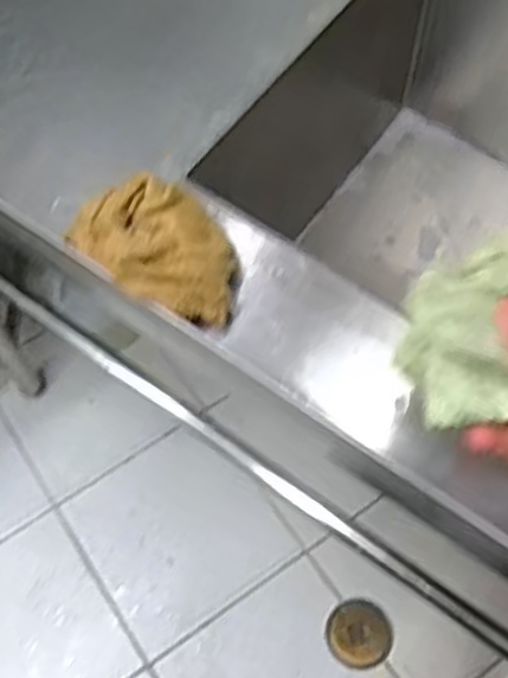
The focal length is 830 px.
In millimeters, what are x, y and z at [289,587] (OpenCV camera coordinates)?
(57, 397, 1339)

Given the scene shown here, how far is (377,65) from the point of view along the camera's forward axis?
90.2cm

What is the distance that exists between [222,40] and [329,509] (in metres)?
0.86

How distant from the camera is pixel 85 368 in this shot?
145.3 cm

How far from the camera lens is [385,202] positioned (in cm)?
100.5

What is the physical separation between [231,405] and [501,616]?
21.15 inches

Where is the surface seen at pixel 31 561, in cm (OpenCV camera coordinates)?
(-36.2, 36.0, 136.1)

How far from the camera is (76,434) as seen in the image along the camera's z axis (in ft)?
4.70

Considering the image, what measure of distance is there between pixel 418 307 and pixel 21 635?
3.623 feet

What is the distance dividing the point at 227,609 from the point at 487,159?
31.56 inches

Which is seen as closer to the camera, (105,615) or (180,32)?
(180,32)

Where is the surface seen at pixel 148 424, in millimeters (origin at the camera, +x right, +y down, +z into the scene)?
(-181, 147, 1432)

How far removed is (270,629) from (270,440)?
0.30 meters

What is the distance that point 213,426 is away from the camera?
1.43m

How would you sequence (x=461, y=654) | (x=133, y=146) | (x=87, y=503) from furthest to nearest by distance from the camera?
(x=87, y=503), (x=461, y=654), (x=133, y=146)

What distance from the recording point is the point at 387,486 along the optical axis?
1.34 meters

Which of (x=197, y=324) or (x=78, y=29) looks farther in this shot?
(x=78, y=29)

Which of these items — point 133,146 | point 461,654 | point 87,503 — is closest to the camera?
point 133,146

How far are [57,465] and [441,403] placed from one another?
43.53 inches

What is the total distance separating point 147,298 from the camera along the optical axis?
57.2cm

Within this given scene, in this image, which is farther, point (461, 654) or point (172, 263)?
point (461, 654)

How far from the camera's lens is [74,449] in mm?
1425

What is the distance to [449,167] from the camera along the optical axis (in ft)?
3.28
